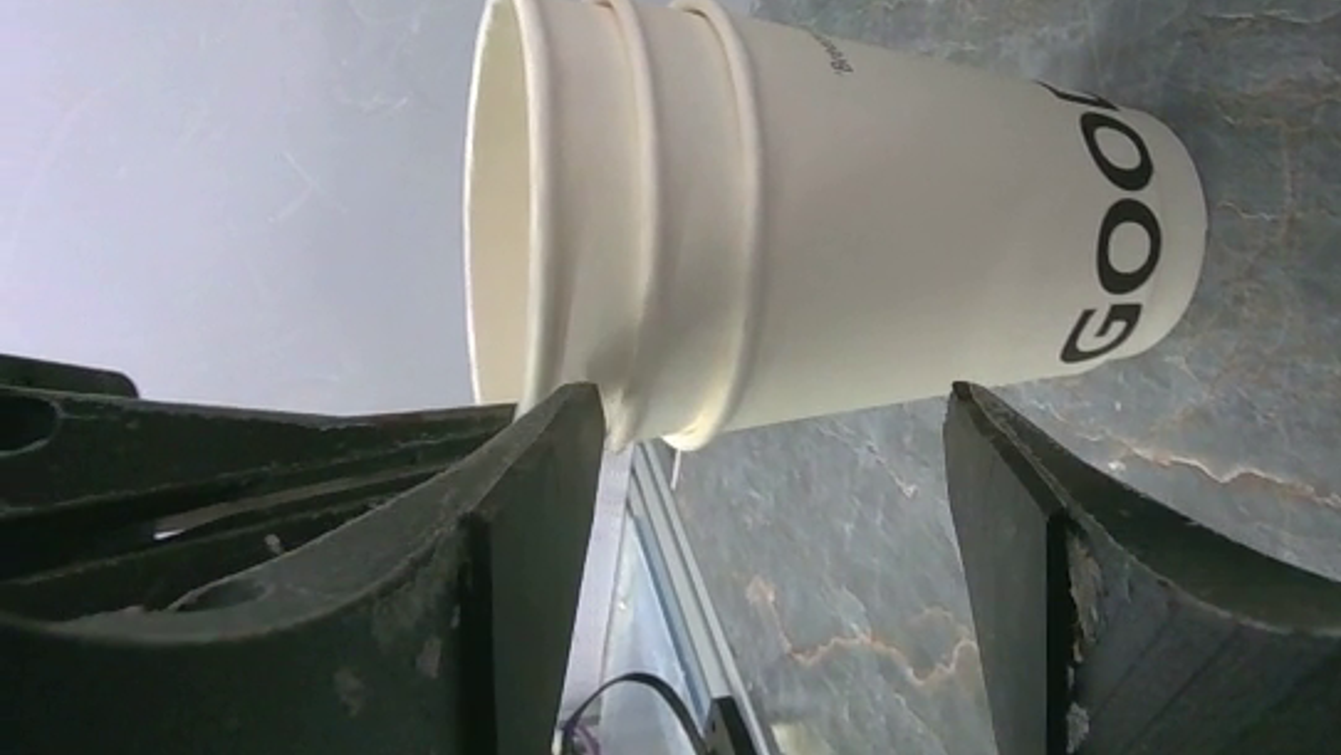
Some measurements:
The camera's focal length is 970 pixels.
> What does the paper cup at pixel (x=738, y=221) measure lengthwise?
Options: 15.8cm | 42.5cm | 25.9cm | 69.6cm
15.8cm
